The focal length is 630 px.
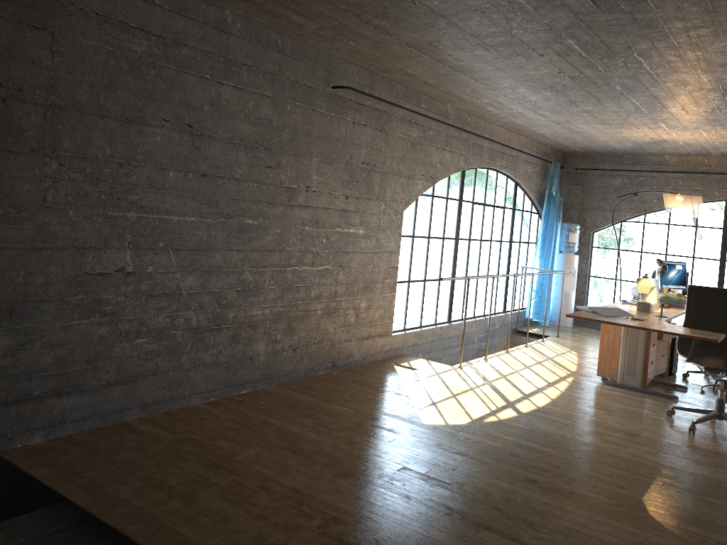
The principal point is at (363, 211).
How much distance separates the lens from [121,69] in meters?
3.41

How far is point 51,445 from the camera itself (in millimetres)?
3165

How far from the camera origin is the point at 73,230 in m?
3.26

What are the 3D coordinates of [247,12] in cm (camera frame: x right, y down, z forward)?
(-73, -126, 397)

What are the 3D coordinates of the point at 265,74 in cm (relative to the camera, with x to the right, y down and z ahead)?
(-67, -94, 430)

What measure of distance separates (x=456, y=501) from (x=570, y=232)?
659cm

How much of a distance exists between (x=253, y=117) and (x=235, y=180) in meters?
0.45

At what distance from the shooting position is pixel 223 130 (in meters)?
4.03

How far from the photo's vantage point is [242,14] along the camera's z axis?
402 cm

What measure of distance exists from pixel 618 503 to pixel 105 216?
303 cm

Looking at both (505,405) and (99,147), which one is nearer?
(99,147)

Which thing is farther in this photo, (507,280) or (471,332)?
(507,280)

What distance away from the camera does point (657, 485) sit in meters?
3.40

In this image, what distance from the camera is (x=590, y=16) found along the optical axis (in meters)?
3.45

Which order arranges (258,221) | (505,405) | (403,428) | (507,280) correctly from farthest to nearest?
(507,280)
(505,405)
(258,221)
(403,428)

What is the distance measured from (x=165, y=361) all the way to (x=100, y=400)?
437 mm

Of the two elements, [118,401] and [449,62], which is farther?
[449,62]

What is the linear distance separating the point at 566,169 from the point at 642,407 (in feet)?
16.3

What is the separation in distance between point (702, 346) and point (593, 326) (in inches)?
169

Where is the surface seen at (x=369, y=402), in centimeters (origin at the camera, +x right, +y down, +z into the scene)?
(4, 134, 441)

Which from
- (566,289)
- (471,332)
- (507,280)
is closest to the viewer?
(471,332)

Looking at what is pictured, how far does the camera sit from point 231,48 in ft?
13.2

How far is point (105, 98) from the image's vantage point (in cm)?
335
